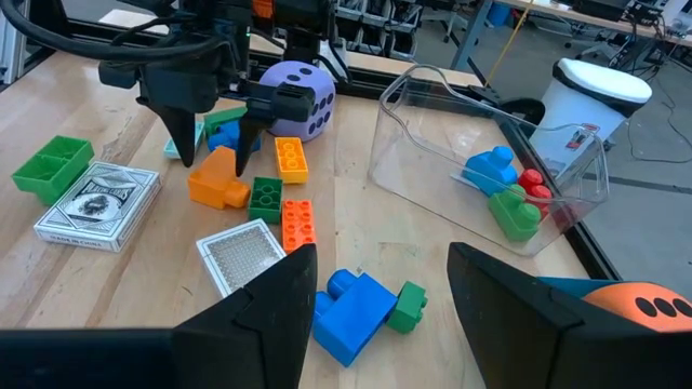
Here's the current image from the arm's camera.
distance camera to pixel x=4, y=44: 44.4 cm
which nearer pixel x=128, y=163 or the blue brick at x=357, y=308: the blue brick at x=357, y=308
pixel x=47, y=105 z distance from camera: 43.0 cm
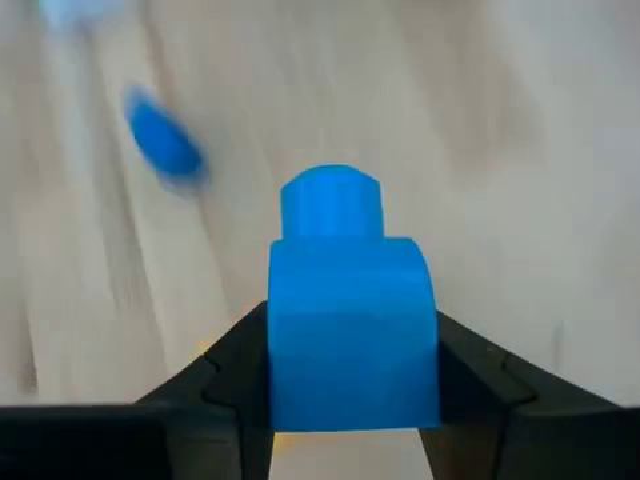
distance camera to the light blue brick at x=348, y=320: 8.0 cm
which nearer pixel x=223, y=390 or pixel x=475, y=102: pixel x=223, y=390
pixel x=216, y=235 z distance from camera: 24.9 cm
